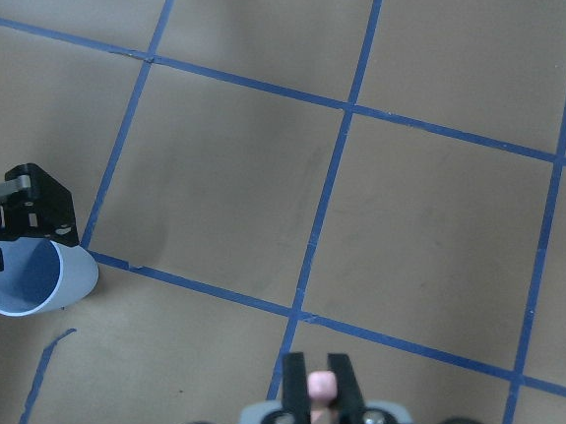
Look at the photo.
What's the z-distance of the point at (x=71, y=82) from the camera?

Estimated at 53.6 cm.

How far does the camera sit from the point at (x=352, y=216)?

49.8 cm, roughly.

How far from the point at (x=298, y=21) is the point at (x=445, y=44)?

Approximately 17.0 cm.

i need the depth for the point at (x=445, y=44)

About 52.5 cm.

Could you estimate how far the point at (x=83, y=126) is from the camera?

Somewhere near 52.7 cm.

